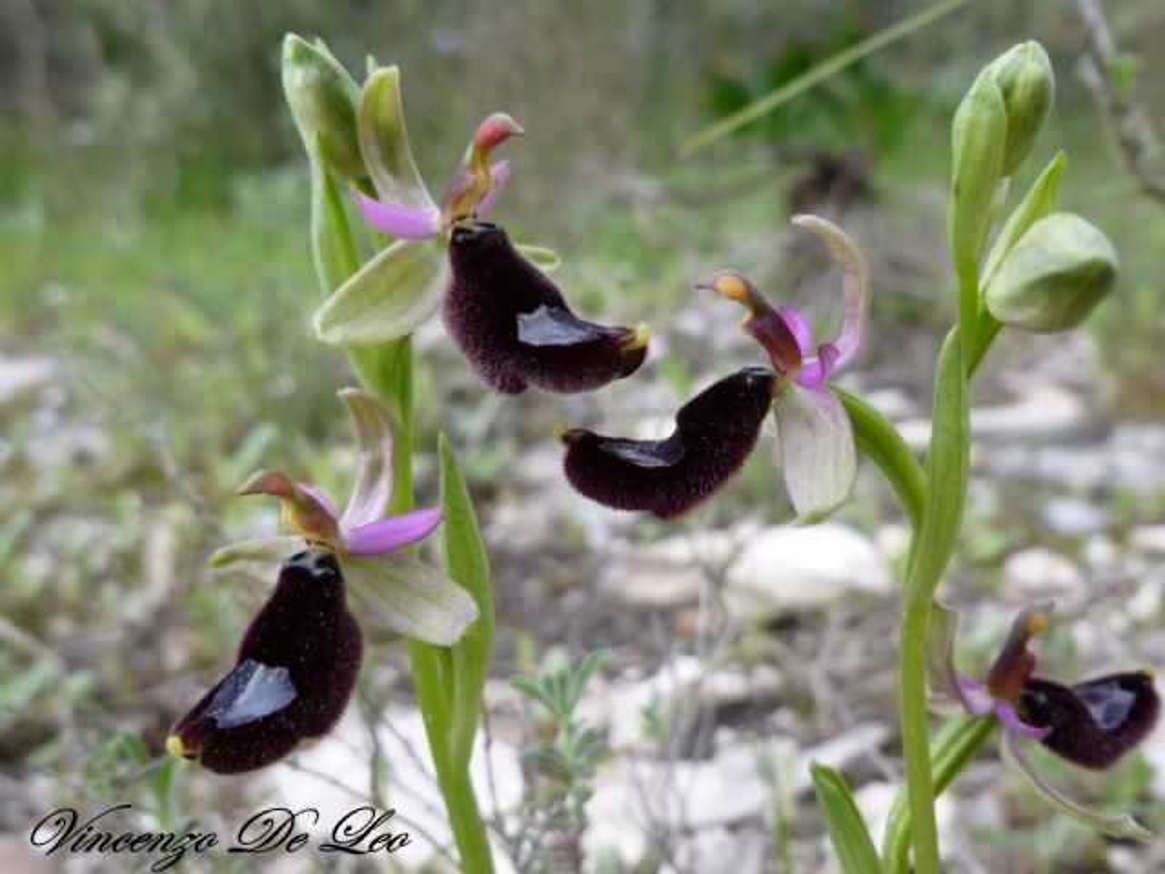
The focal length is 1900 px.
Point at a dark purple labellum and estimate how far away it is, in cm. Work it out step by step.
Position in the image: (279, 674)
Edge pixels: (215, 771), (343, 578)
Size in pixels = sqrt((343 - 215)^2 + (771 - 578)^2) = 232 px
Real size ≈ 1.8 cm
Depth = focal length * real size / size in pixels = 1900 * 1.8 / 232 = 14.7 cm
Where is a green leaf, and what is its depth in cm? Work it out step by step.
Position in the image: (479, 589)
Edge pixels: (443, 436), (468, 760)
Size in pixels = sqrt((468 - 443)^2 + (760 - 436)^2) = 325 px
Real size ≈ 2.6 cm
Depth = focal length * real size / size in pixels = 1900 * 2.6 / 325 = 15.2 cm
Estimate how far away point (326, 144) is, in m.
0.153
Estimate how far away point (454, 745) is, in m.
0.153
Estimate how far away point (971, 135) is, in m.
0.143
